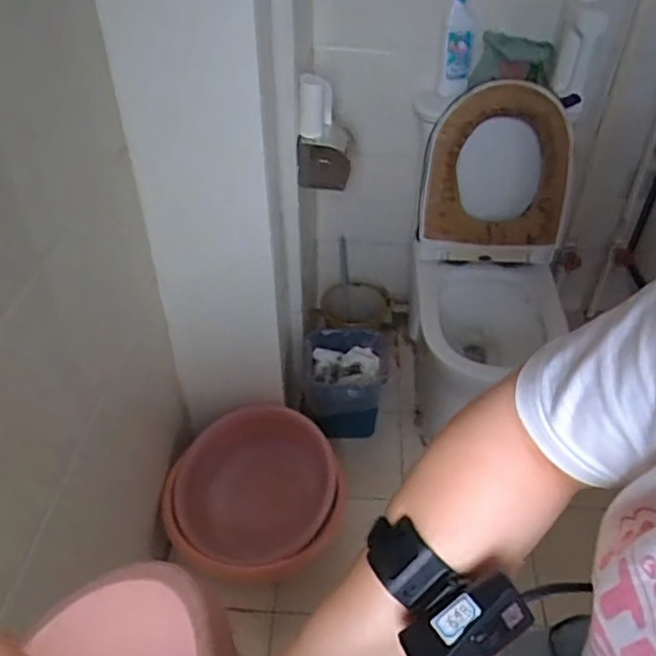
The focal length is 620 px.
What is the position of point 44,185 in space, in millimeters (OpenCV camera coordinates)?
(-550, -277, 1197)

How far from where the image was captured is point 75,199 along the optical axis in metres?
1.22

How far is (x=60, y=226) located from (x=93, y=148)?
178 mm

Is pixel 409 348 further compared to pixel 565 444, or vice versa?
pixel 409 348

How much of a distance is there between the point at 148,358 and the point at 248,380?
278 millimetres

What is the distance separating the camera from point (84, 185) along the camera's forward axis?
1.21m

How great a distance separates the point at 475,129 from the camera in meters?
1.49

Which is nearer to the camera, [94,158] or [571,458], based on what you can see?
[571,458]

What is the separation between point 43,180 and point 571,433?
3.763 feet

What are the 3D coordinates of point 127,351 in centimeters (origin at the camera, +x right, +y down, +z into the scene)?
(-45.6, 5.2, 140.2)

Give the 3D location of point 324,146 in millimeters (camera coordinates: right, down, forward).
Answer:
(-9, -430, 1462)

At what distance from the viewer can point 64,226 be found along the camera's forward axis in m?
1.24

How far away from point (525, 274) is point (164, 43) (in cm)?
105.6

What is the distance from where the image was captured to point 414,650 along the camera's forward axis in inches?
13.06

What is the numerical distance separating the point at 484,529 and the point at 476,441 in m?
0.05

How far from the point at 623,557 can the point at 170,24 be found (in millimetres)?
1206

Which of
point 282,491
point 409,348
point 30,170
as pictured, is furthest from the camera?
point 409,348

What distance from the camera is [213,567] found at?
132.0 centimetres

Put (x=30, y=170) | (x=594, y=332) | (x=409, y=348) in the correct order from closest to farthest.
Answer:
(x=594, y=332) < (x=30, y=170) < (x=409, y=348)

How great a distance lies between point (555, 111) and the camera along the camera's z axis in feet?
4.96

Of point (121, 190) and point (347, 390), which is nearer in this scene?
point (121, 190)

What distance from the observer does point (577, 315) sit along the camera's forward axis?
2.04 m

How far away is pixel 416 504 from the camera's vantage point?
1.235 feet
